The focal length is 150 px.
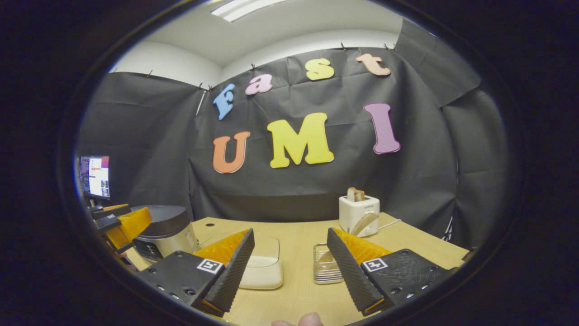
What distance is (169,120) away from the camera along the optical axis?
90.1cm

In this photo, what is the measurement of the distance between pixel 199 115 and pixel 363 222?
1.578 meters

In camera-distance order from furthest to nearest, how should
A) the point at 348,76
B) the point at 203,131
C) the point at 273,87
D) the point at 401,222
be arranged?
1. the point at 203,131
2. the point at 273,87
3. the point at 348,76
4. the point at 401,222

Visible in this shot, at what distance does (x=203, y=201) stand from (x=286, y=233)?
0.792 metres

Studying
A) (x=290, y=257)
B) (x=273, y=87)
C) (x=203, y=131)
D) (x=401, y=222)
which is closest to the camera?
(x=290, y=257)

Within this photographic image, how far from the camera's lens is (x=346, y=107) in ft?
2.281

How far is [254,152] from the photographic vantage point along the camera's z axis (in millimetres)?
894

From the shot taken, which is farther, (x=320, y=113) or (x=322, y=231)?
(x=320, y=113)

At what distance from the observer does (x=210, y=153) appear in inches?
41.27

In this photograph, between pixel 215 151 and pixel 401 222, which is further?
pixel 215 151

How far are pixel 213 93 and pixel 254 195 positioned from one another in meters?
1.234

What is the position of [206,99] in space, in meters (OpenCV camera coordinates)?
(-0.844, -0.893, 1.166)

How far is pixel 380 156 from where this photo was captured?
643mm

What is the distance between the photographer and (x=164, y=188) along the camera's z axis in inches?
34.75

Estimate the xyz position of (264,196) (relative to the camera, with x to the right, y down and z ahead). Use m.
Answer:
(-0.137, 0.132, 0.847)

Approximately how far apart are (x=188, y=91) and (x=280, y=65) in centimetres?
97.5

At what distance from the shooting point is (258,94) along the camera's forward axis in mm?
921

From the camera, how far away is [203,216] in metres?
1.049

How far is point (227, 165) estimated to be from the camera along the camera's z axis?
3.180 ft

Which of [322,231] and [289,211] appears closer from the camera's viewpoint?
[322,231]

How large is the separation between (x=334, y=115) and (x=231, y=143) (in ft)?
2.317

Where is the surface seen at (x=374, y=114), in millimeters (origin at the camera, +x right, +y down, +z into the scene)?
(464, -378, 638)

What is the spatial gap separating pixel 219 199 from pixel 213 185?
0.126 meters
